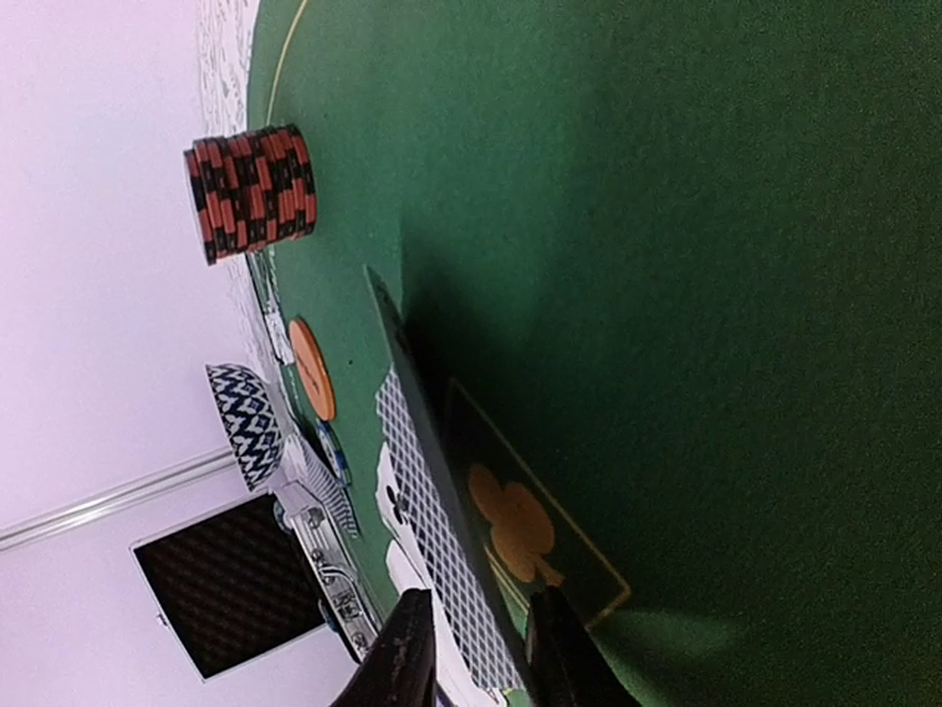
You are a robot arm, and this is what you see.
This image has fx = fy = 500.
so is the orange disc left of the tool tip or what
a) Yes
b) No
a) Yes
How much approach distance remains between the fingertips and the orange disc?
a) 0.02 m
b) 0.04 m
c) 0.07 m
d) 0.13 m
d) 0.13 m
